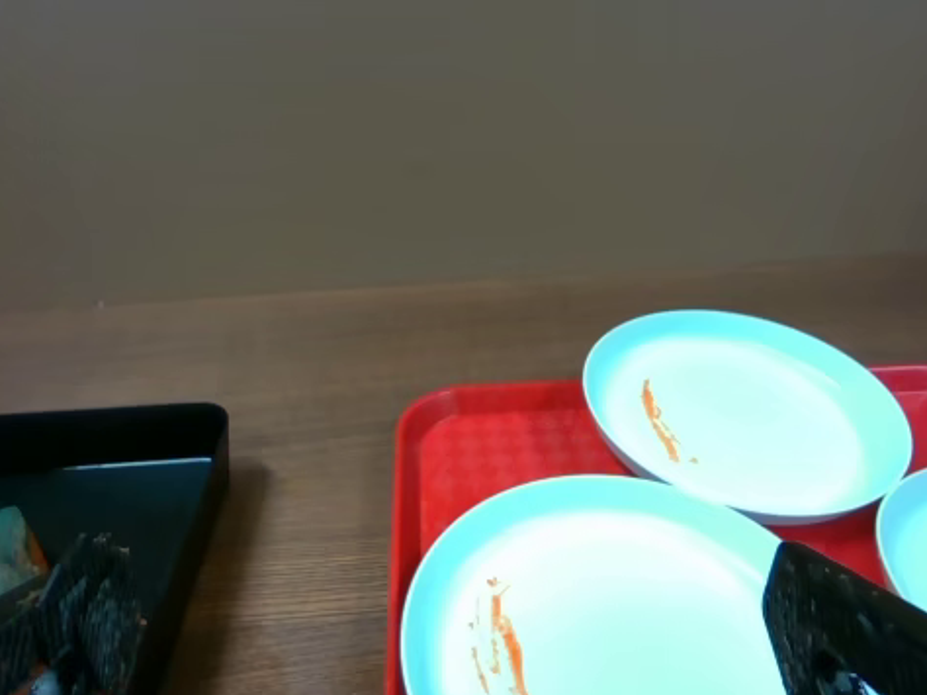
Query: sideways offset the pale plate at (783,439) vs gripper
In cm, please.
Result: 20.0 cm right
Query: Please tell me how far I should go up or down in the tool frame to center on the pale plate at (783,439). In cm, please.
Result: 14.1 cm down
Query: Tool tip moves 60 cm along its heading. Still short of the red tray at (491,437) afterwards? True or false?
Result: False
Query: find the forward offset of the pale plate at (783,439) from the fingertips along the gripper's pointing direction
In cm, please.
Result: About 24.9 cm
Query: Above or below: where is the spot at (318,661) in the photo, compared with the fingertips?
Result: Below
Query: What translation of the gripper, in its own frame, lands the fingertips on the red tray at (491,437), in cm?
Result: 2.6 cm right; 15.0 cm down; 26.5 cm forward
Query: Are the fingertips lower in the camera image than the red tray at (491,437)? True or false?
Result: True
